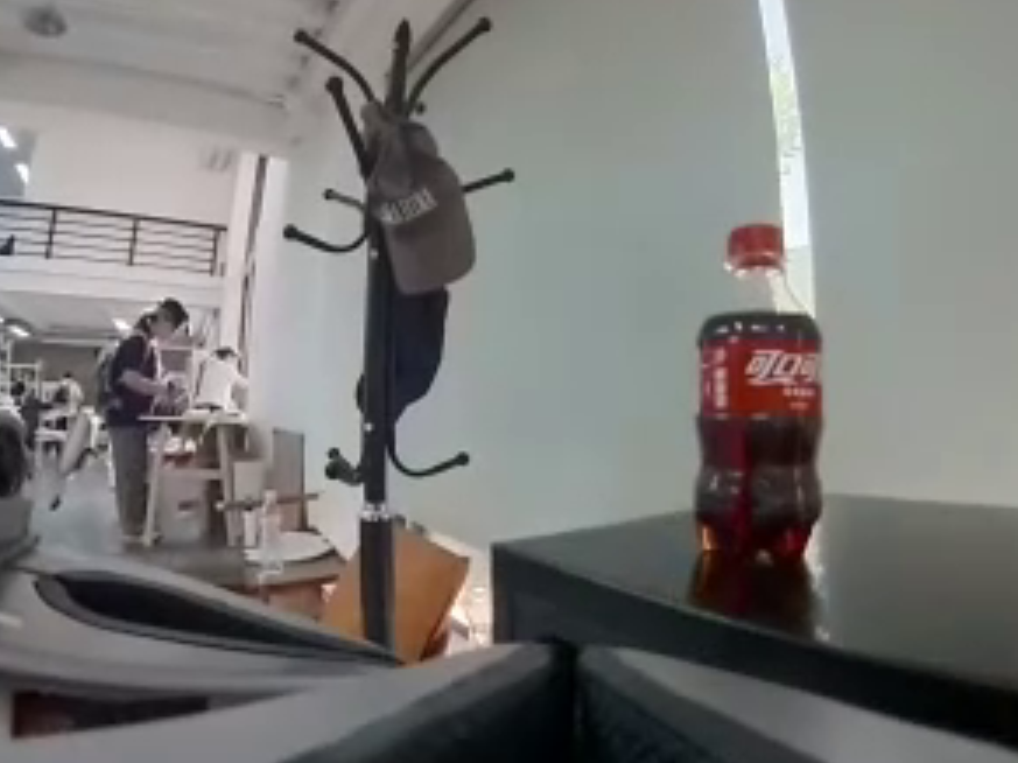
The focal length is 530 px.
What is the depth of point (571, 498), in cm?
110.1
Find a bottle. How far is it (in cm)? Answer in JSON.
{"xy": [764, 393], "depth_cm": 22.5}
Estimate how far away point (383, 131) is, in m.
0.64
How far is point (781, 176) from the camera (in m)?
0.76
